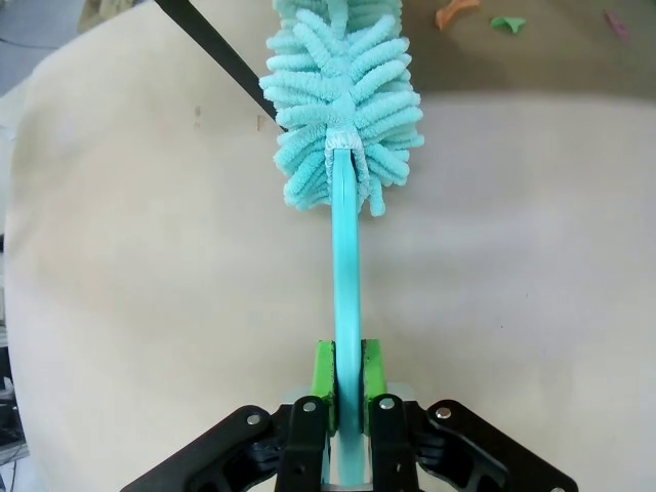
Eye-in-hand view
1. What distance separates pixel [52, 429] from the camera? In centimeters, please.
31.1 cm
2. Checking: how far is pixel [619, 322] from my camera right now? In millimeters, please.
196 mm
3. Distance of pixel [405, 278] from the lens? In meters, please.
0.234 m
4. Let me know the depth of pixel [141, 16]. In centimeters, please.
30.6 cm
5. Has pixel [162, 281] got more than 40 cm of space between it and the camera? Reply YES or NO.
NO
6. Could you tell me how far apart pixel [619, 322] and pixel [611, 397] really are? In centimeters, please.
5.5 cm
